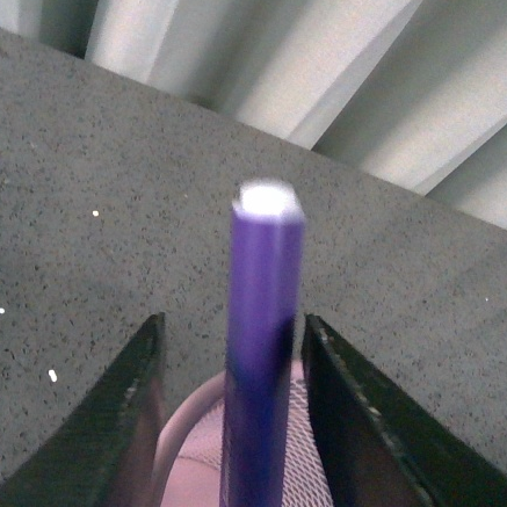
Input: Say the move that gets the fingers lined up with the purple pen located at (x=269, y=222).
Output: 7 mm right and 28 mm up, then it's aligned.
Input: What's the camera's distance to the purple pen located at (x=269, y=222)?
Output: The camera is 87 mm from the purple pen located at (x=269, y=222).
